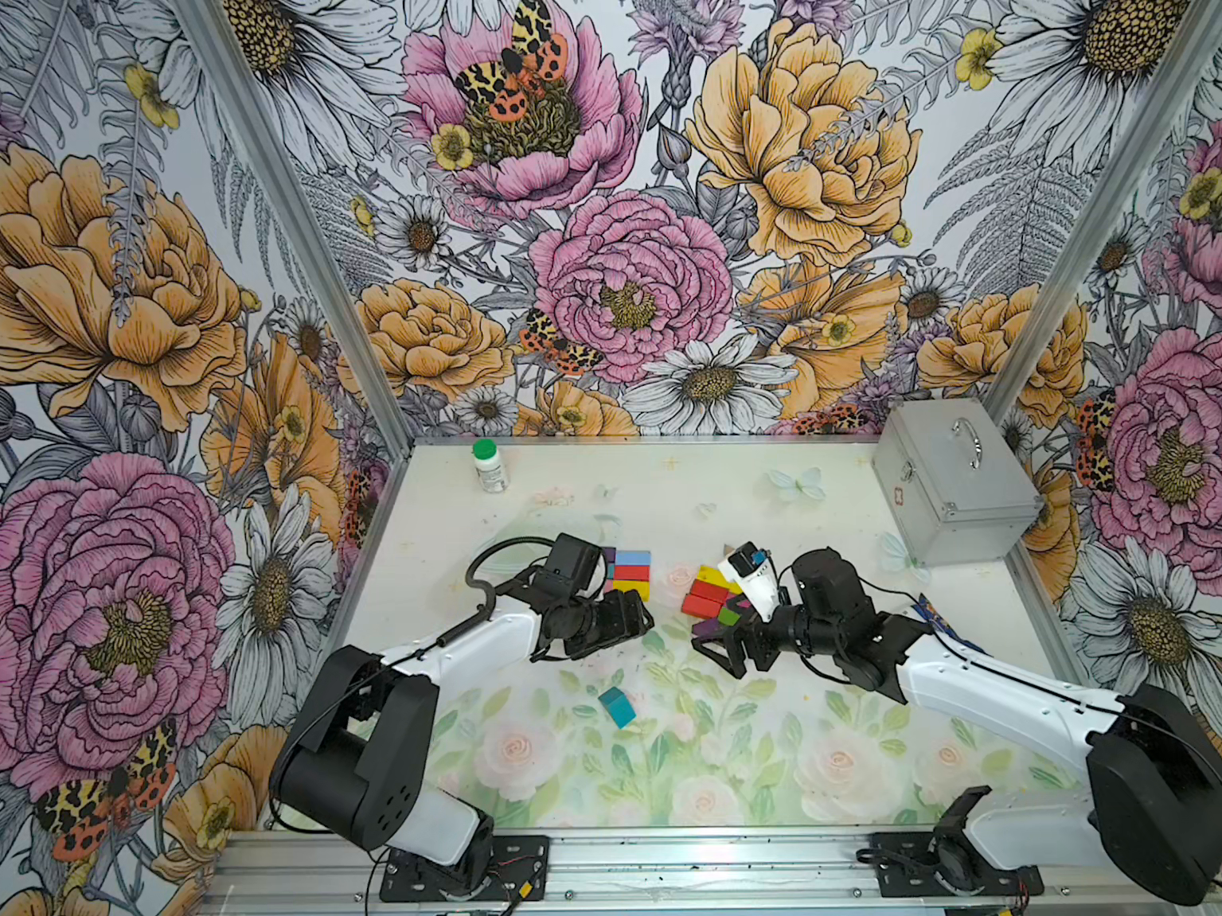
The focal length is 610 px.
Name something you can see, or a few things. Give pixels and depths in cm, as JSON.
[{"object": "white bottle green cap", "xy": [492, 475], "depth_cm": 110.8}]
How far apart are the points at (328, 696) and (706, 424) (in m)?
0.914
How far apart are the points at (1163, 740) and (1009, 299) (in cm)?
80.2
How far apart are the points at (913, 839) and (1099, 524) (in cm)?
55.7
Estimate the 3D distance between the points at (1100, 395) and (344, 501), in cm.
125.7
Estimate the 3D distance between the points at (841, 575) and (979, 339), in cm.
70.6
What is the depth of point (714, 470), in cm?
119.9
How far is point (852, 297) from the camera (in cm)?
102.8
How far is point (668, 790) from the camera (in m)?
0.819
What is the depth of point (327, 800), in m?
0.442
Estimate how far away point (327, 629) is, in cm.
101.6
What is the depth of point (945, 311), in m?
1.055
